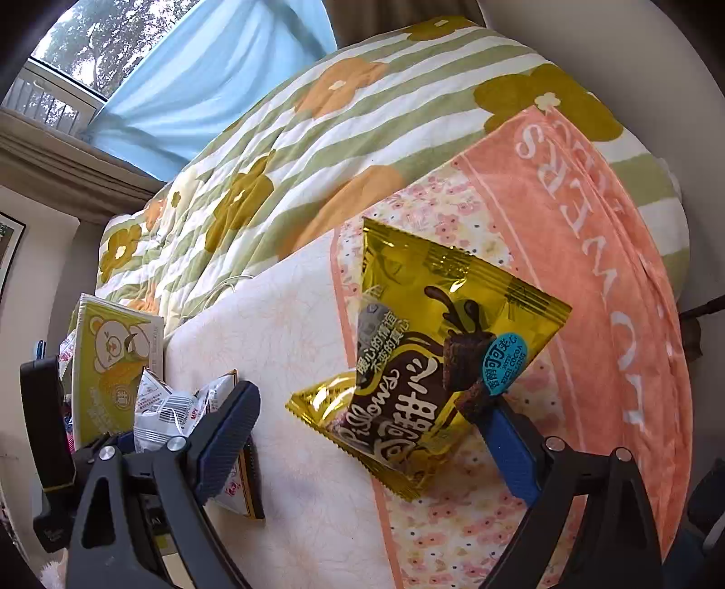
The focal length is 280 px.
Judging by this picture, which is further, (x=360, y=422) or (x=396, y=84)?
(x=396, y=84)

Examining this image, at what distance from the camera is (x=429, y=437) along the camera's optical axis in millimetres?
97

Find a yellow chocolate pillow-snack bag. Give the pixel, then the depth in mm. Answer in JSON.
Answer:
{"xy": [436, 354], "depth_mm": 84}

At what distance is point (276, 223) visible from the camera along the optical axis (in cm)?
48.4

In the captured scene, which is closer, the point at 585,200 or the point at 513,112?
the point at 585,200

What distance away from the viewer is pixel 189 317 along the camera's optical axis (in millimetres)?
603

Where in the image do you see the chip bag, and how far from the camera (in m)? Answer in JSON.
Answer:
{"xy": [182, 404], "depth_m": 0.166}

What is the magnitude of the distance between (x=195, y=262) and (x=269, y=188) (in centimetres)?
29.1

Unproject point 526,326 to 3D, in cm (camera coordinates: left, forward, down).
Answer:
(-5.0, 7.5, 0.5)

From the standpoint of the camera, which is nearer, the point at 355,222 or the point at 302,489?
the point at 302,489

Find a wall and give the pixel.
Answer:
(635, 46)

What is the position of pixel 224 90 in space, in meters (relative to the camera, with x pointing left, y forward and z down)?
(0.629, 0.854, -1.000)

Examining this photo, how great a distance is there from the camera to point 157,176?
108.4 centimetres

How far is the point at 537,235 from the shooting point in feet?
0.418

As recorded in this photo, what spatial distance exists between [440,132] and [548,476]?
0.488 m

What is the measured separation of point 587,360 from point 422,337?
0.309 ft

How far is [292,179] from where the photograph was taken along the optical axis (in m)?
0.527

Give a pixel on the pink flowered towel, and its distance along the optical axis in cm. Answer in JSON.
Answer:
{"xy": [590, 254], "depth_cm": 9.8}

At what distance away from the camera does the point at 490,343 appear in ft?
0.257

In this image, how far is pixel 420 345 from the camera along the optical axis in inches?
3.31

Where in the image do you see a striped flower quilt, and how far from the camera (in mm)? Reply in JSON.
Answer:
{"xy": [318, 137], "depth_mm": 540}

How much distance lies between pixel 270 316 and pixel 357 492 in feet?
0.455
